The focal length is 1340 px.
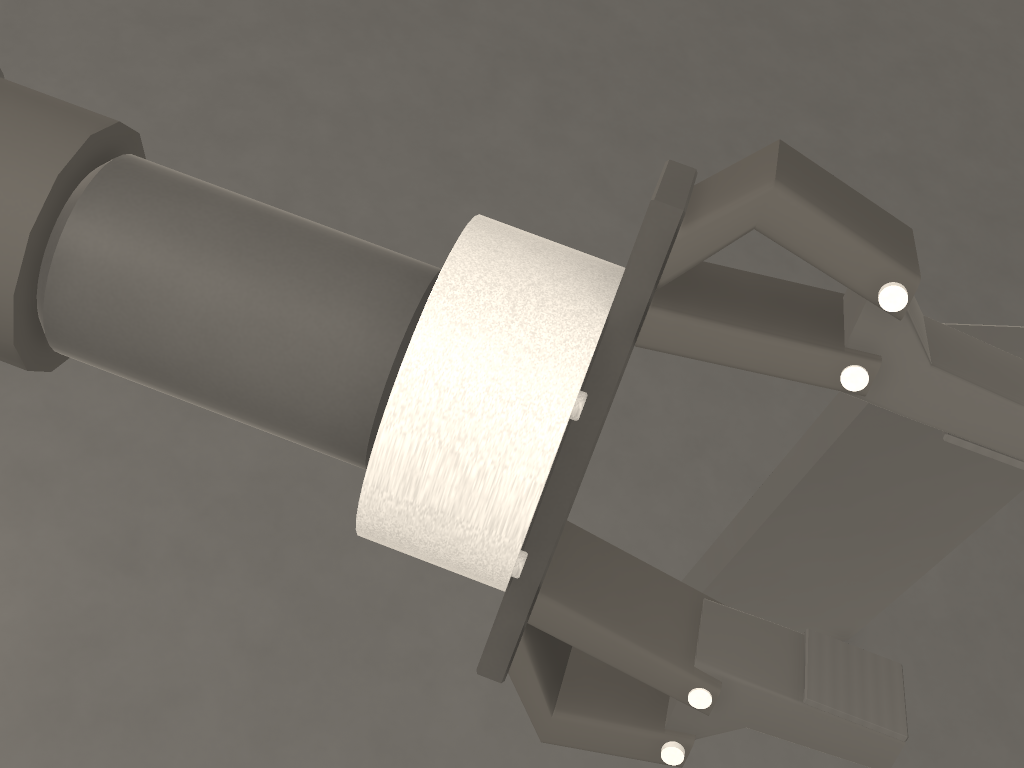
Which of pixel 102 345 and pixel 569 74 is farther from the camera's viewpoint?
pixel 569 74

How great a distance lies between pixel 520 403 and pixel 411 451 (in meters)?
0.020

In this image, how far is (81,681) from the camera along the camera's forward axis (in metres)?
1.294

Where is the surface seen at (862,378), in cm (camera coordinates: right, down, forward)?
(5.7, -0.1, 21.8)

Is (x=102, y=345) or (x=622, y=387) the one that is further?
(x=622, y=387)

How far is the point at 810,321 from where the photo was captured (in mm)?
227

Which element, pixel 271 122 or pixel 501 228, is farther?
pixel 271 122

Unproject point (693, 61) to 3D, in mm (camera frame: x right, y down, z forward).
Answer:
(276, -491, 2040)

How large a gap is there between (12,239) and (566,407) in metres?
0.100

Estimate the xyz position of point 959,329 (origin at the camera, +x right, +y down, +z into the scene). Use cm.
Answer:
(34.5, -4.2, 103.3)

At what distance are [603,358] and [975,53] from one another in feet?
7.272

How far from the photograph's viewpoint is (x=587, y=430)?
236mm

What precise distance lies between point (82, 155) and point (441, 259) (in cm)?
146.5

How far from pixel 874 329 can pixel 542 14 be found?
187.4 cm

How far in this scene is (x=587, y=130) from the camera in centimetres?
189.7

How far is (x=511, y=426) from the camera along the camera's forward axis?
0.718 feet

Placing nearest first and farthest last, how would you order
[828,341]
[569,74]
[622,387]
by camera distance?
[828,341] → [622,387] → [569,74]

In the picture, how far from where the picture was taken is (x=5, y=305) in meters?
0.235

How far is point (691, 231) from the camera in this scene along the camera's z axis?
21.5 cm

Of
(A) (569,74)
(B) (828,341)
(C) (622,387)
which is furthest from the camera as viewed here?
(A) (569,74)

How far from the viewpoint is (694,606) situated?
269 millimetres

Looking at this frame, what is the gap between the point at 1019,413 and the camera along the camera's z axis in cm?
21.9
